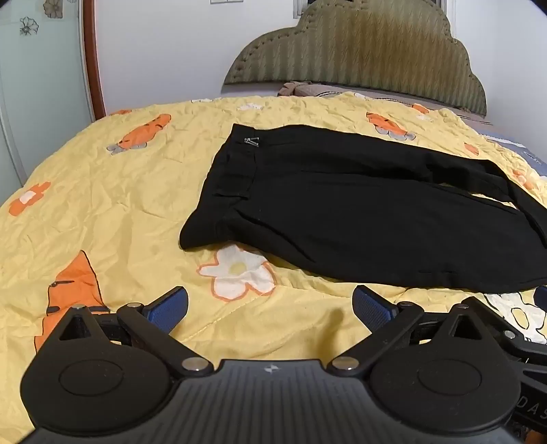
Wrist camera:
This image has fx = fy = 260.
From the camera's point of view, which is nearer: point (195, 252) or point (179, 64)? Comparing point (195, 252) and point (179, 64), the smaller distance from the camera belongs to point (195, 252).
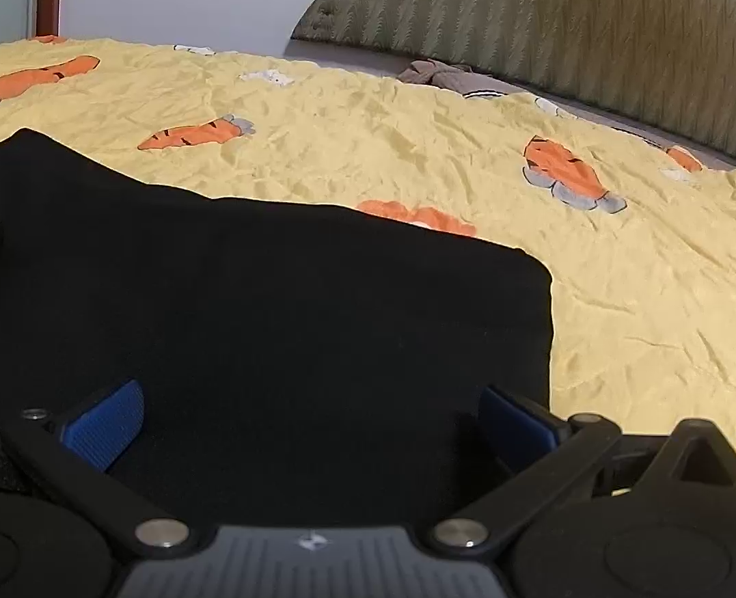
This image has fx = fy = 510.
From the camera's point of view, which is nearer: point (645, 496) or point (568, 87)? Comparing point (645, 496) and point (568, 87), the smaller distance from the camera belongs to point (645, 496).
